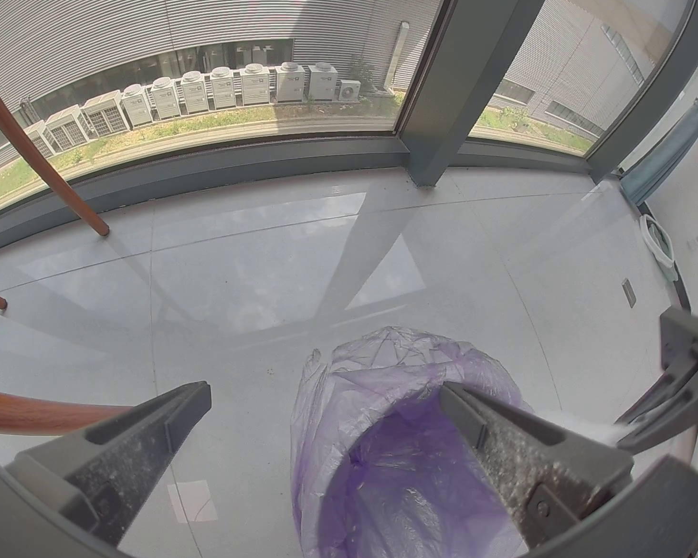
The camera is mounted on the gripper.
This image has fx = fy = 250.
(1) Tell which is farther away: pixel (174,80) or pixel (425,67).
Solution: Pixel (425,67)
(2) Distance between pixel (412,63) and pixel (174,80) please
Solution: 50.8 cm
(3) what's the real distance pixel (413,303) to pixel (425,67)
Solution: 52.4 cm
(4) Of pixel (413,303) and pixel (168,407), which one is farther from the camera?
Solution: Pixel (413,303)
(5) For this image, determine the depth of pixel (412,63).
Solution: 45.1 cm
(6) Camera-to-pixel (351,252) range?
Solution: 49.7 cm
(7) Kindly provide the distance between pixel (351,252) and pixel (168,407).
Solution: 44.8 cm
